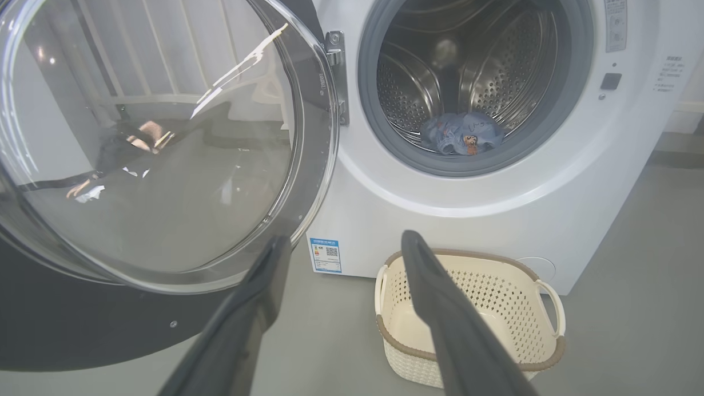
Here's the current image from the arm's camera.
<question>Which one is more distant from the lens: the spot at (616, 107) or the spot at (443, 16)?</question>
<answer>spot at (443, 16)</answer>
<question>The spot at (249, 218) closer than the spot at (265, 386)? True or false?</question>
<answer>True</answer>
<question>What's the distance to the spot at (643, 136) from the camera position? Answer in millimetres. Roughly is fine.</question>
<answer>372</answer>
